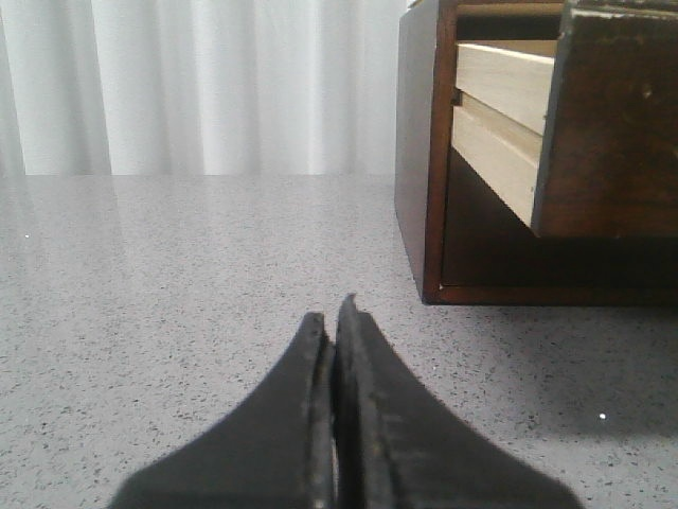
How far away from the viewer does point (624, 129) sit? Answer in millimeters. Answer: ~175mm.
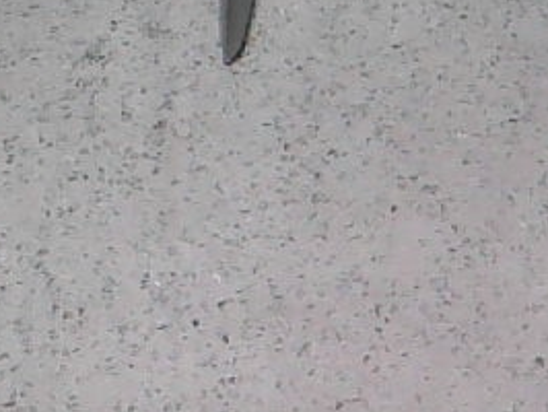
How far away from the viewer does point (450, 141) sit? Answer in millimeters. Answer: ~341mm.
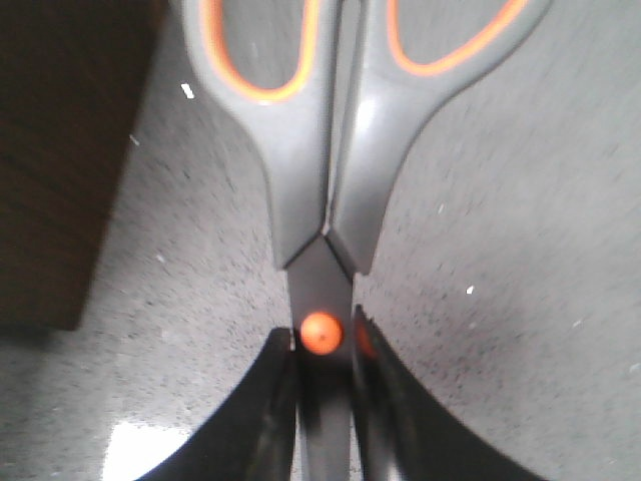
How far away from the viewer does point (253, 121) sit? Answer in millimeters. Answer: ~93mm.
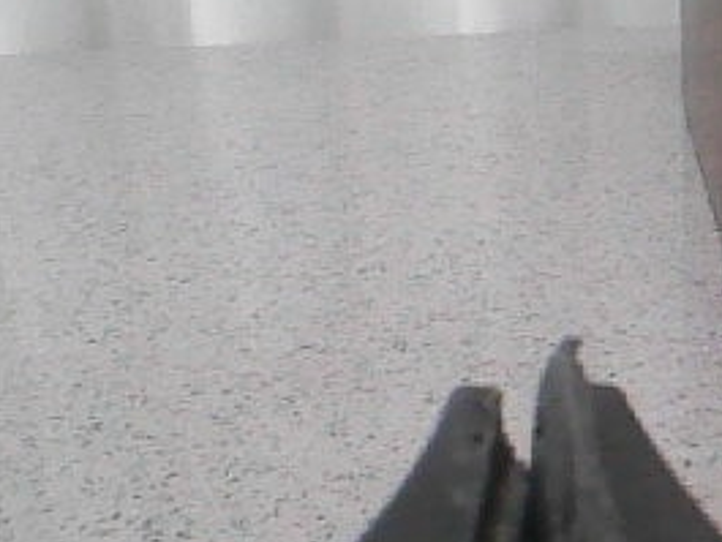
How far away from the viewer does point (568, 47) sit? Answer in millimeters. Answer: ~723mm.
